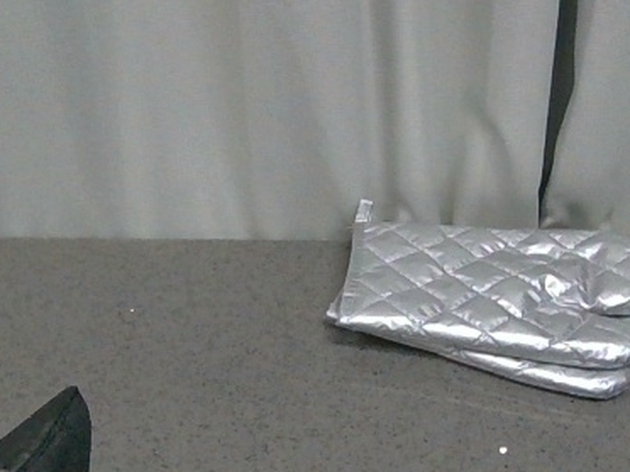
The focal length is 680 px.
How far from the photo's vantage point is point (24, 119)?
0.591 metres

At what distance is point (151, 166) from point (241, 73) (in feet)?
0.395

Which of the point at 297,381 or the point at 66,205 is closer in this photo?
the point at 297,381

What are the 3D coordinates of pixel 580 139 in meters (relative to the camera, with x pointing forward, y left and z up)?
(0.596, -0.230, 0.083)

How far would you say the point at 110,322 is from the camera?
529 millimetres

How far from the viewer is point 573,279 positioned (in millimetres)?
533

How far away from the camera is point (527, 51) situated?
0.553m

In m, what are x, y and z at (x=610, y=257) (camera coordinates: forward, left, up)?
(0.551, -0.239, -0.018)

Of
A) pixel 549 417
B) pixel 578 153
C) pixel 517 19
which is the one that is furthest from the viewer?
pixel 578 153

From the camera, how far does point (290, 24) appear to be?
1.811 ft

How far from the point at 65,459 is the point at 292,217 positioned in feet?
1.822

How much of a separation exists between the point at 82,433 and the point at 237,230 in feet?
1.825

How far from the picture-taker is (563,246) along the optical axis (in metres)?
0.572

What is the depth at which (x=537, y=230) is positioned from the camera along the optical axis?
1.939 feet

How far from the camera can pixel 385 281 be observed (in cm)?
52.4

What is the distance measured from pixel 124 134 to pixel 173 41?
9.5cm

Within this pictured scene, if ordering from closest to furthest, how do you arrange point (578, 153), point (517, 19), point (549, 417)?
point (549, 417) < point (517, 19) < point (578, 153)

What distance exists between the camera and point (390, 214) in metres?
0.639

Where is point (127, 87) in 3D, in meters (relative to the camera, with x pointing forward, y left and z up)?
(0.578, 0.159, 0.126)

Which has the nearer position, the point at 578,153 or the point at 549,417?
the point at 549,417

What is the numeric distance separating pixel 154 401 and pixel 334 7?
33.2cm

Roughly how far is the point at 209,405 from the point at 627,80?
425mm

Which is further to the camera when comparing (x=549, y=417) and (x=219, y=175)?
(x=219, y=175)
